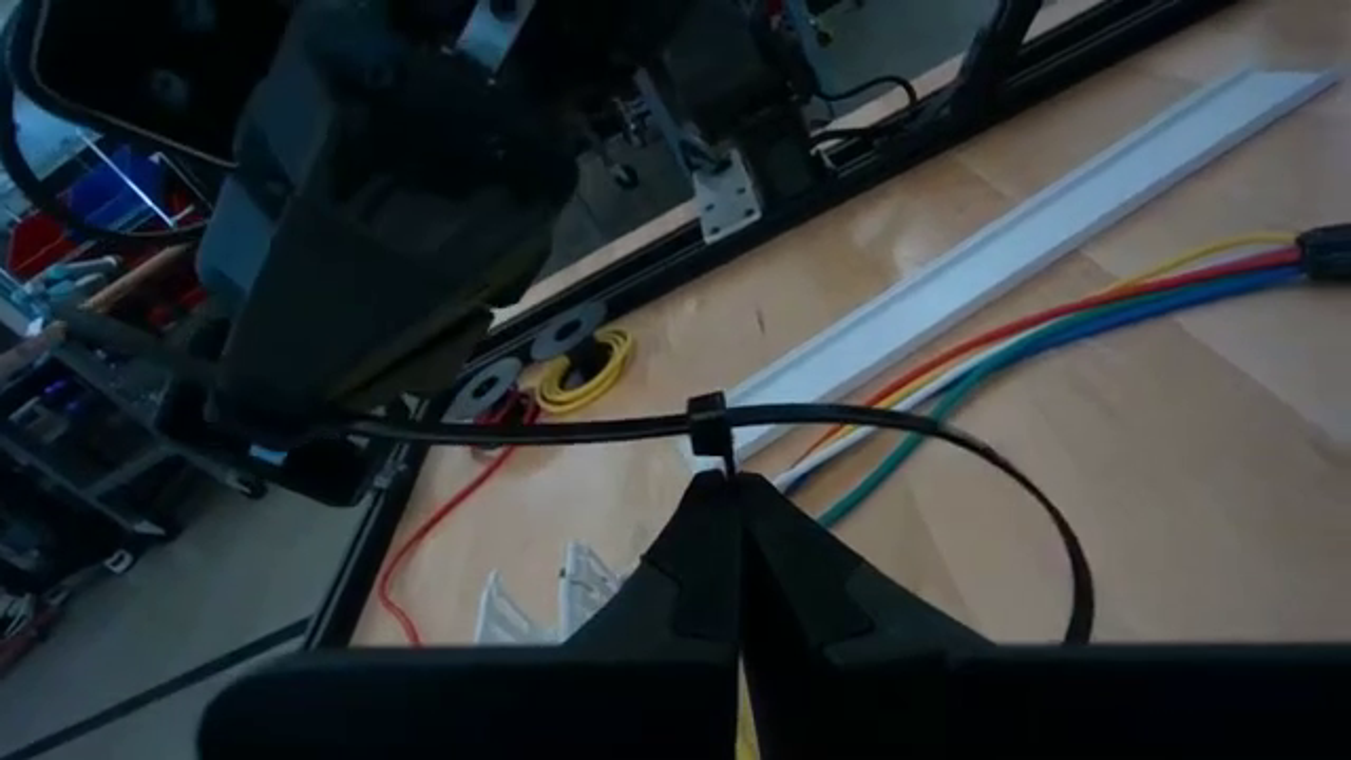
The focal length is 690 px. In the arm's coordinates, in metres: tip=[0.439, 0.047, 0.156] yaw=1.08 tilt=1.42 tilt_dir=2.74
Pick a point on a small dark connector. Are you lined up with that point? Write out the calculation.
Small dark connector: pixel (1320, 260)
Going straight down, the gripper lands: below the picture
Offset right in the picture ≈ 0.203 m
Offset up in the picture ≈ 0.173 m
Picture right, in the arm's axes = (cos(yaw), sin(yaw)) = (cos(1.08), sin(1.08)) = (0.471, 0.882)
Picture up, in the arm's axes = (-sin(yaw), cos(yaw)) = (-0.882, 0.471)
Move = offset right × picture right + offset up × picture up = 0.203 × (0.471, 0.882) + 0.173 × (-0.882, 0.471) = (-0.057, 0.261) m
New position = tip + move = (0.439, 0.047) + (-0.057, 0.261) = (0.382, 0.308) m
Distance to move = √((-0.057)² + 0.261²) = 0.267 m
Lined up (within 0.02 m)? 0.267 ≥ 0.02, so no
